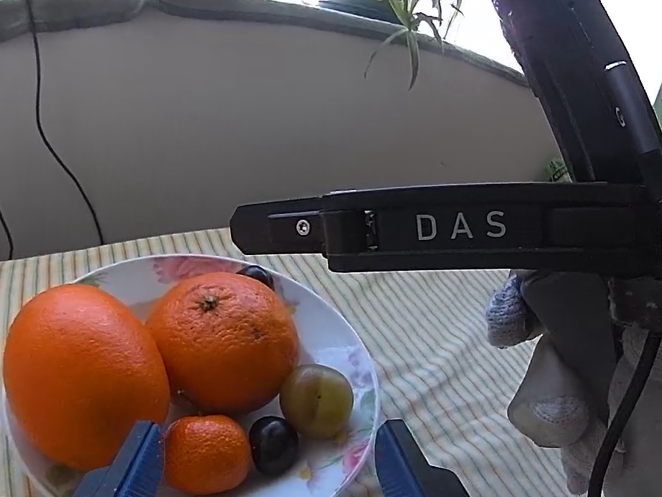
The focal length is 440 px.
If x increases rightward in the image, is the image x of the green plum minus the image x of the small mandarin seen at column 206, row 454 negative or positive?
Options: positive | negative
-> positive
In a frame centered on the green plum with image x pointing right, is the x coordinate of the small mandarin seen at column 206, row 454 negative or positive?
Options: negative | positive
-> negative
